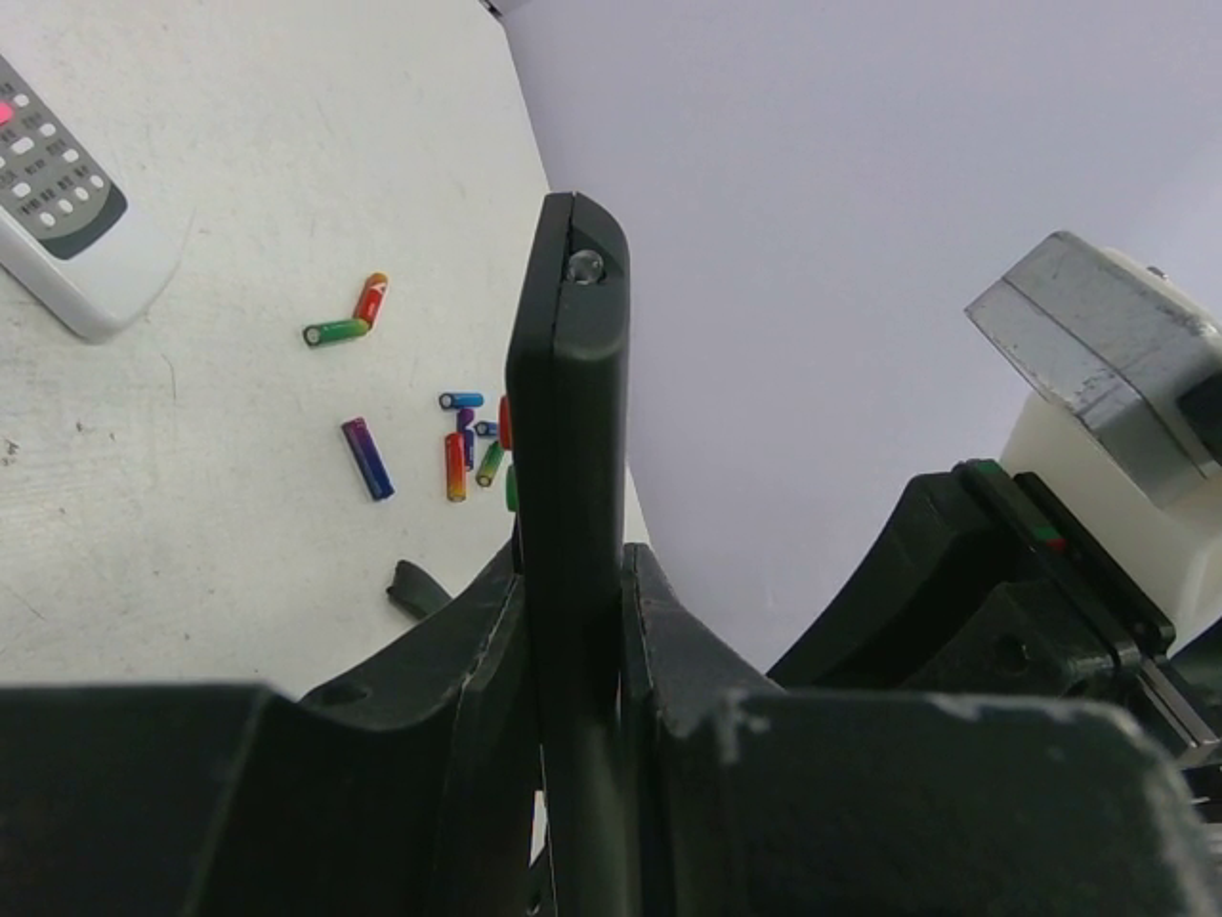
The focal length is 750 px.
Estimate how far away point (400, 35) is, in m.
0.56
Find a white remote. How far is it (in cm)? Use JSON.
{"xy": [79, 247], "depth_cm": 24.5}
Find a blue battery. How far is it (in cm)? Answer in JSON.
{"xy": [354, 428], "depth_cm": 37.3}
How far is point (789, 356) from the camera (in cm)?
78.6
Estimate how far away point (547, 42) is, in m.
0.83
